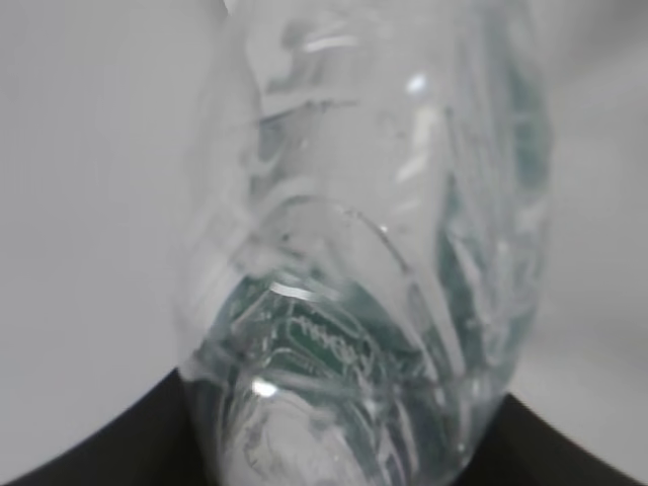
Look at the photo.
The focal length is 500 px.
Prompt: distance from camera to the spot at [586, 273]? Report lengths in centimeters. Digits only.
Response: 25.1

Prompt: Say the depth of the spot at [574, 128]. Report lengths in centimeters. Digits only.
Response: 23.3

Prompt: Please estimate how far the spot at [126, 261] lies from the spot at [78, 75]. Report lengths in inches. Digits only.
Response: 4.7

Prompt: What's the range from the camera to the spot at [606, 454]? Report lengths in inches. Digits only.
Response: 10.8

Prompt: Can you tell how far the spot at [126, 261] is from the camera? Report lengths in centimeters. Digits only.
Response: 30.6

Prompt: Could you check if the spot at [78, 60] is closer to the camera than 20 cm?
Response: No.

